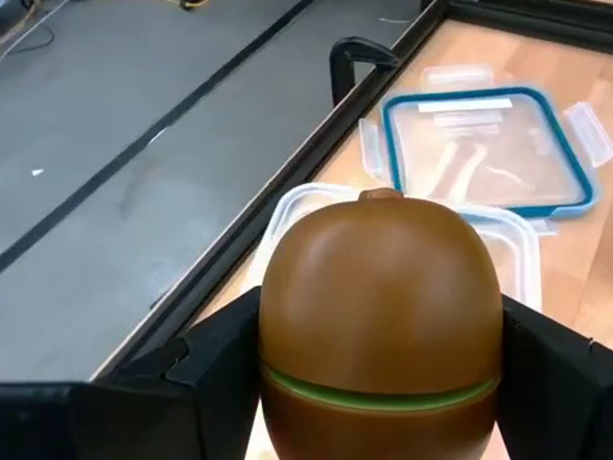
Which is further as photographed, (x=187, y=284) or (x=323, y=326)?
(x=187, y=284)

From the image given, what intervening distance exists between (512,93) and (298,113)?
4.784 ft

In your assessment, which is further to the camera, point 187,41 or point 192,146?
point 187,41

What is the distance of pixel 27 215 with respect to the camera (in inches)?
64.73

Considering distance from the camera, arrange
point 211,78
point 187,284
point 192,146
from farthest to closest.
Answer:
point 211,78 > point 192,146 > point 187,284

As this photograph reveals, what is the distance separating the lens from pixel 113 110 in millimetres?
1980

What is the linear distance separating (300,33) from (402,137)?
2011mm

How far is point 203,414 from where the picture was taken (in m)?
0.063

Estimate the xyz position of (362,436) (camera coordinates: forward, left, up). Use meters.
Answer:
(0.073, -0.010, -0.037)

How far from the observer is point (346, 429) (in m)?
0.073

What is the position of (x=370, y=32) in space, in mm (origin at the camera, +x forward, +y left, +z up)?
(2101, -333, 1010)

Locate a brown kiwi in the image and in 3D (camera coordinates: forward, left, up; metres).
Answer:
[377, 321], at (0.073, -0.013, -0.016)

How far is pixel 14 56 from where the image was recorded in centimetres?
239.1

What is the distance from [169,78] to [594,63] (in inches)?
78.34

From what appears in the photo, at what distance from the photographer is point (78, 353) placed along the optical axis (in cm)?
128.2

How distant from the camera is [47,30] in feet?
8.354

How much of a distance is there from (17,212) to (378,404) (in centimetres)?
194.1

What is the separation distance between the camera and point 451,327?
72mm
